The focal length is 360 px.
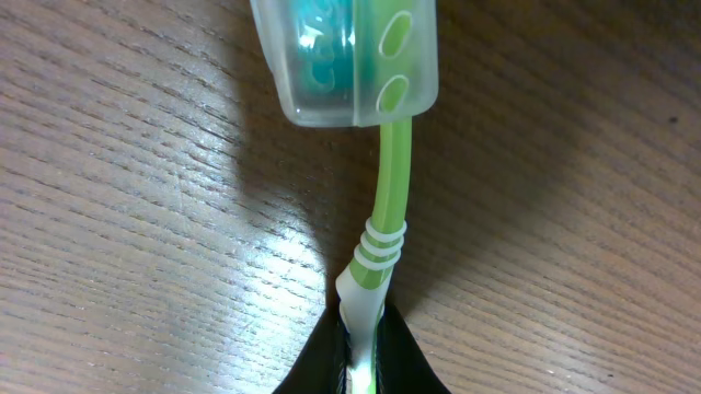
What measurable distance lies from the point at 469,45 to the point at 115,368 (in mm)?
130

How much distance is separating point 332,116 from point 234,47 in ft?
0.067

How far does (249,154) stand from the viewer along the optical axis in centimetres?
7.2

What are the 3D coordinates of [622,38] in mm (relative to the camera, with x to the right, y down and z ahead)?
(47, -28, 61)

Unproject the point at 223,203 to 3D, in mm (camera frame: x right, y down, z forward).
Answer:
(-28, 1, 78)

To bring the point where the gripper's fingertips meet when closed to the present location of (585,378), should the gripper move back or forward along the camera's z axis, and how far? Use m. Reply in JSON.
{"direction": "forward", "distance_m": 0.018}

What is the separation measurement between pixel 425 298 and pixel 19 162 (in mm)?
96

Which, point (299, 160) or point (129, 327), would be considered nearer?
point (299, 160)

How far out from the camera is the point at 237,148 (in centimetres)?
7.1

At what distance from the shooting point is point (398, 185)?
7.2cm

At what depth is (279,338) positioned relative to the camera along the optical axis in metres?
0.101

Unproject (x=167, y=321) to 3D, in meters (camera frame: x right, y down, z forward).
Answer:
(-0.051, 0.034, 0.096)

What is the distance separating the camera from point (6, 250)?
8.3 cm

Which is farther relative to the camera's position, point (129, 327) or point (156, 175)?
point (129, 327)

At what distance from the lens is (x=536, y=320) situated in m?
0.099

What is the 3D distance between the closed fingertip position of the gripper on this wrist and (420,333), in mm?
21

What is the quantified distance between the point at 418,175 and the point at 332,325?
0.129 ft

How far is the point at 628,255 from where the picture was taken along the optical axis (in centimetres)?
8.7

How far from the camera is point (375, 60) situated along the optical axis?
0.060 m

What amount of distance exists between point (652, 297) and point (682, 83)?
0.194ft

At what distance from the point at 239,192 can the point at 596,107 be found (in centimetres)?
7.3

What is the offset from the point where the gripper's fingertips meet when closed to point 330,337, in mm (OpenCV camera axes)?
(-4, -4, -20)

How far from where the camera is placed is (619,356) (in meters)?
0.108

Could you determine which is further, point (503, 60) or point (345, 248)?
point (345, 248)

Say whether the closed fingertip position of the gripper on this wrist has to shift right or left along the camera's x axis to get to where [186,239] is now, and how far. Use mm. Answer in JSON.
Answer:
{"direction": "left", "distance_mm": 38}
